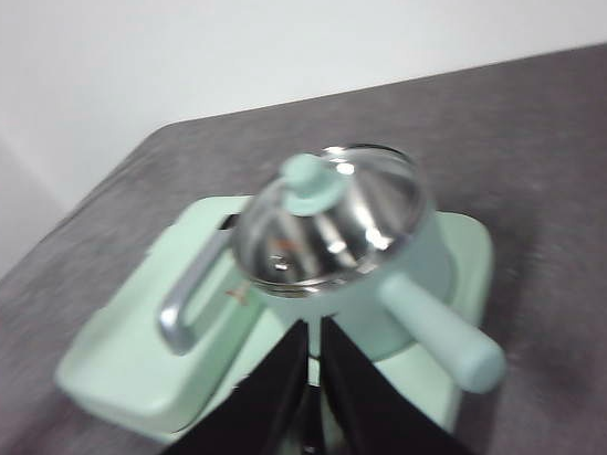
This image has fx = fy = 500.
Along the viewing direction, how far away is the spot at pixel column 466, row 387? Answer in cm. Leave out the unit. 26.8
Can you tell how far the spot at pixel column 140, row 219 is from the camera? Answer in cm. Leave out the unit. 82.0
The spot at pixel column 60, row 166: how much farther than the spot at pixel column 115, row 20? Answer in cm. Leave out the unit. 45.2
